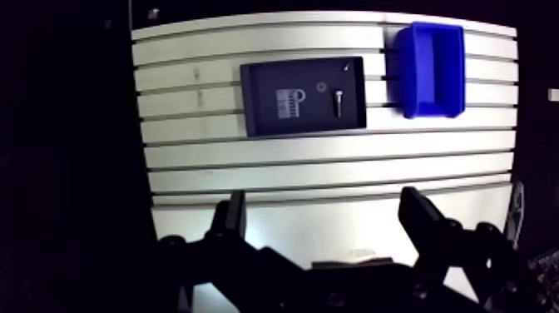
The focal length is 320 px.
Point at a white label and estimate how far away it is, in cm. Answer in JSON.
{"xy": [289, 104], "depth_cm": 55.3}
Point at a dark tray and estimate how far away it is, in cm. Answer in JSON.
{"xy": [266, 78], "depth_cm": 54.2}
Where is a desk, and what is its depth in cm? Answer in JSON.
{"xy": [332, 171], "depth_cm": 58.9}
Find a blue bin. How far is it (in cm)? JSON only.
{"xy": [428, 66], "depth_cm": 52.9}
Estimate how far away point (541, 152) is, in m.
1.428
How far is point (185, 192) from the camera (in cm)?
60.8
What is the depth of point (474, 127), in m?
0.561
